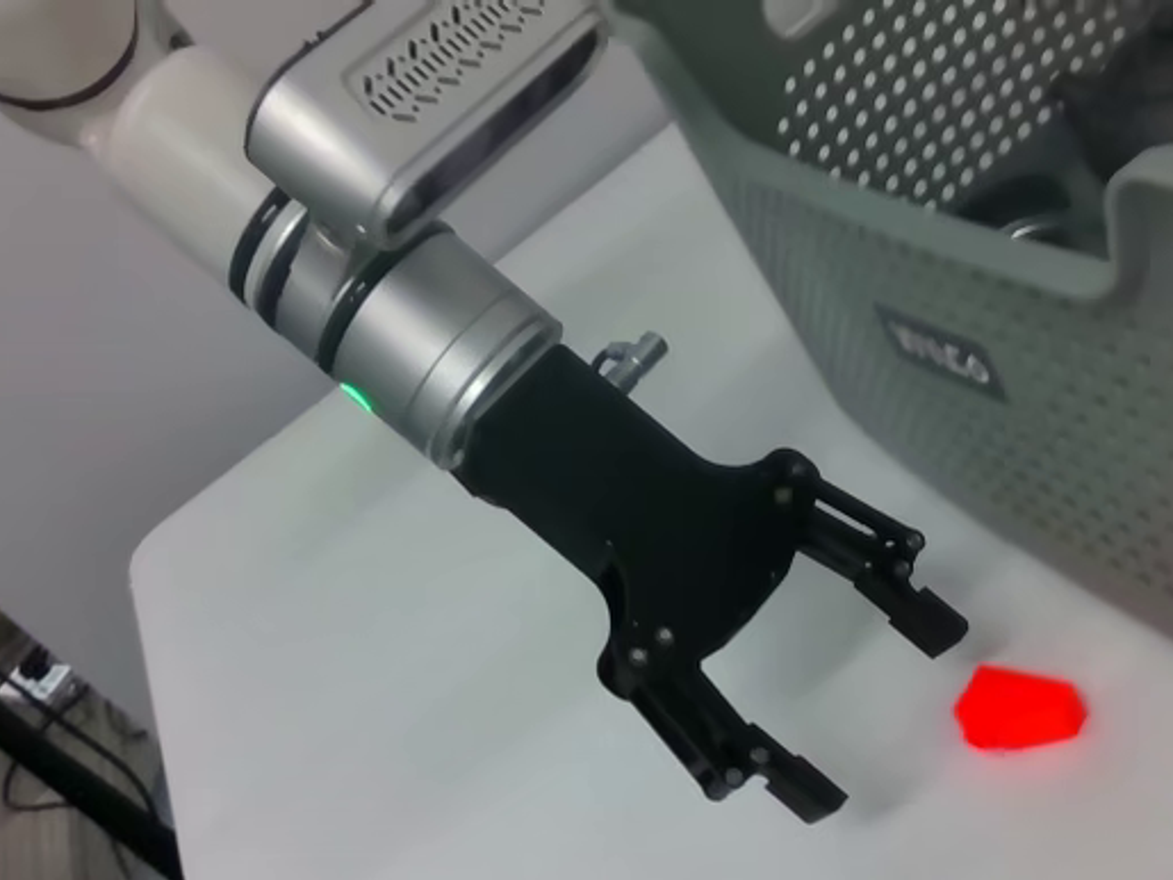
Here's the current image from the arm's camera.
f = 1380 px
How wide is the red block at (1019, 710), for grasping purposes in cm?

2.4

Is it the grey-green storage bin at (1119, 343) or the red block at (1019, 710) that's closer to the camera?

grey-green storage bin

How long would the red block at (1019, 710) be if I held it up to a ruler in cm?

3.8

